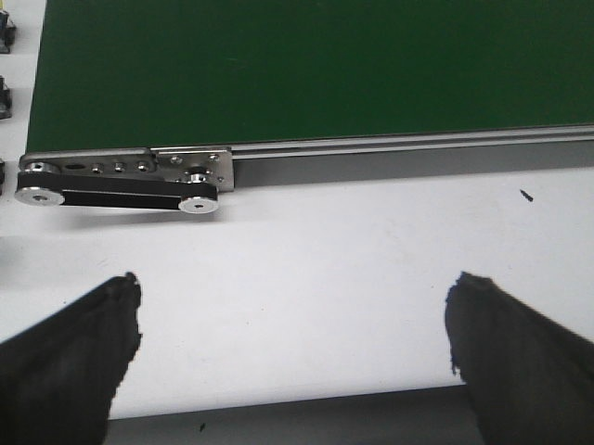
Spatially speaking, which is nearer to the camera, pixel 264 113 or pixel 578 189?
pixel 264 113

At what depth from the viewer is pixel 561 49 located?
1.132 ft

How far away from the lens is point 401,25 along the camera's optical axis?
344 mm

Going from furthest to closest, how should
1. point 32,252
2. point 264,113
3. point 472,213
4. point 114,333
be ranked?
point 472,213
point 32,252
point 264,113
point 114,333

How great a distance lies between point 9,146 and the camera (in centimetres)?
36.0

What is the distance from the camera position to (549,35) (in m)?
0.35

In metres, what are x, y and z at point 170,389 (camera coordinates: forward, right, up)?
(0.303, -0.084, -0.124)

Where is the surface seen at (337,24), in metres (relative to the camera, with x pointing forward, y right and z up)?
(0.341, 0.029, 0.132)

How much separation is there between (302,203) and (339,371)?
127mm

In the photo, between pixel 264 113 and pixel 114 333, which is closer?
pixel 114 333

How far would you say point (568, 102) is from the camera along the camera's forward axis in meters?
0.33

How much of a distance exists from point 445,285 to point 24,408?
12.36 inches

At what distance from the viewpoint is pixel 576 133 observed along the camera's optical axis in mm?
332

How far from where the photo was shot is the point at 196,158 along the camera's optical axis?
30.5 centimetres

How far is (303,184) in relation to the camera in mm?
368

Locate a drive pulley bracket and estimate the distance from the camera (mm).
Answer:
(122, 184), 295 mm

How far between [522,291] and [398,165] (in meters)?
0.14

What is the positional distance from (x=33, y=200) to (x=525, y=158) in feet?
1.24
